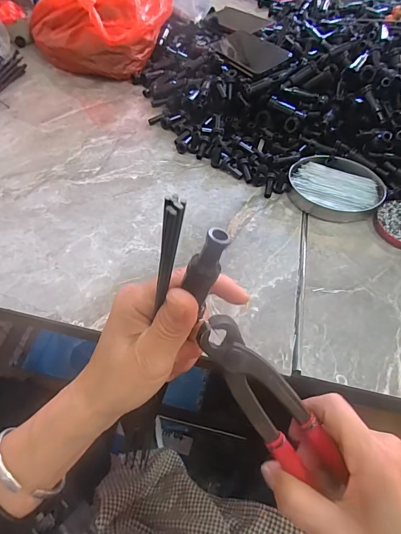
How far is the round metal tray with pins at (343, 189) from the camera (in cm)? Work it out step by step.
Edge pixels: (288, 184), (386, 194)
True size ≈ 14.6 cm
Apparent size = √((386 - 288)² + (194 - 184)²) = 99 px
Focal length ≈ 340 px
Distance = focal length × true size / apparent size = 340 × 14.6 / 99 = 50.1 cm
